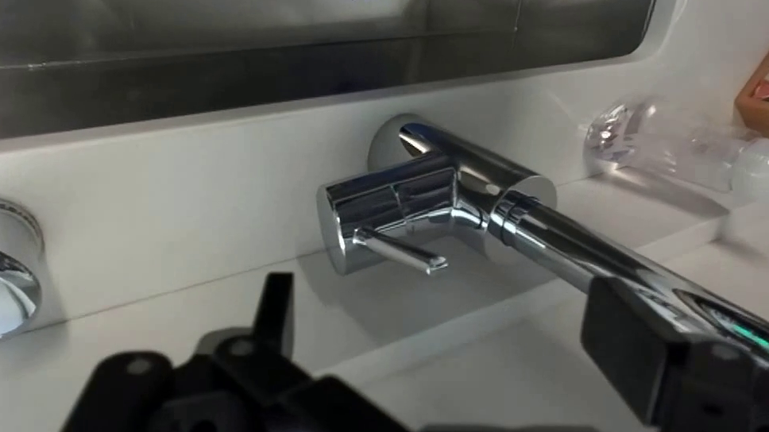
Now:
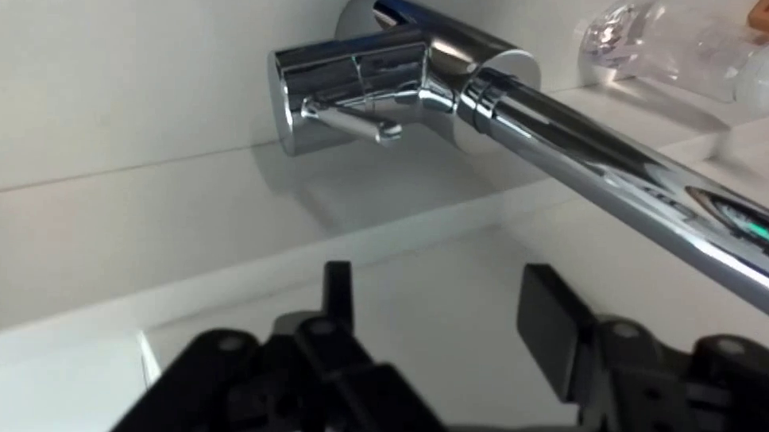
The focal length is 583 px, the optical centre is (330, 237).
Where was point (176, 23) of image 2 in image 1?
[234, 161]
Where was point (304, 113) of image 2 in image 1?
[355, 240]
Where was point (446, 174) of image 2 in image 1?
[475, 275]
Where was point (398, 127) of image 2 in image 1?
[442, 258]
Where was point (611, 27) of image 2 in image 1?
[610, 125]
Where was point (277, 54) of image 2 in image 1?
[327, 188]
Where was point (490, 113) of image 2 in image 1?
[515, 229]
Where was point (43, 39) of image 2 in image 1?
[124, 185]
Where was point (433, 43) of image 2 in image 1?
[460, 167]
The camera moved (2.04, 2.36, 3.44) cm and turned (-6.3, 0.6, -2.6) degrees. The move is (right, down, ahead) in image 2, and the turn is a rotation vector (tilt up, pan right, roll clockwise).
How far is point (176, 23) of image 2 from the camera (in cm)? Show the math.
Same point in image 1: (234, 161)
Lens distortion: small
Without the rotation = (234, 161) rotated by (6.3, -0.6, 2.6) degrees = (231, 90)
Disparity in y = 90 − 23 = 67 px
Pixels from centre = 90 − 237 = -147 px
Depth = (focal length × move down − pixels from centre × move ahead) / disparity = (583 × 2.36 − (-147) × 3.44) / 67 = (1375.88 − (-505.68)) / 67 = 1881.56 / 67 = 28.1 cm
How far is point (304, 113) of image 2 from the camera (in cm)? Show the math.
Same point in image 1: (355, 240)
Lens distortion: small
Without the rotation = (355, 240) rotated by (6.3, -0.6, 2.6) degrees = (350, 177)
Disparity in y = 177 − 113 = 64 px
Pixels from centre = 177 − 237 = -60 px
Depth = (focal length × move down − pixels from centre × move ahead) / disparity = (583 × 2.36 − (-60) × 3.44) / 64 = (1375.88 − (-206.4)) / 64 = 1582.28 / 64 = 24.7 cm
